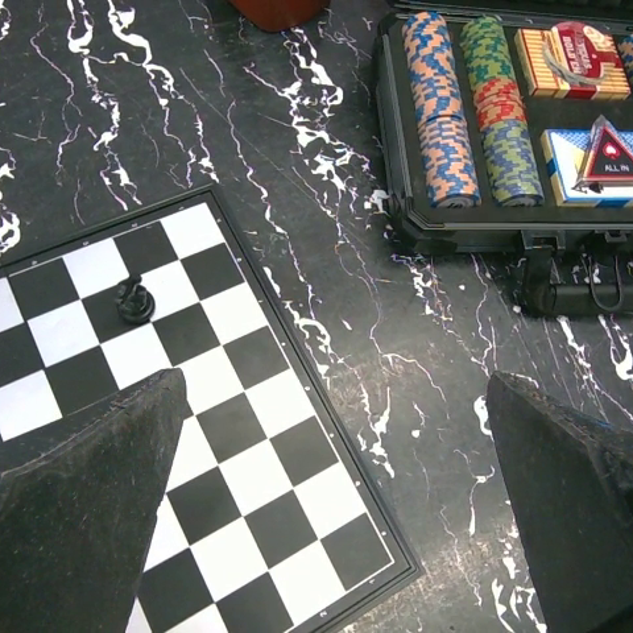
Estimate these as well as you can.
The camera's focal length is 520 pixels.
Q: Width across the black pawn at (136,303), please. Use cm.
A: The width across the black pawn at (136,303) works out to 2.4 cm.
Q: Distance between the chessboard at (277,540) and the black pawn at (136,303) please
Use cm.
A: Measured point to point, the chessboard at (277,540) and the black pawn at (136,303) are 17.7 cm apart.
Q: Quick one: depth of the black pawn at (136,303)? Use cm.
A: The black pawn at (136,303) has a depth from the camera of 34.0 cm.
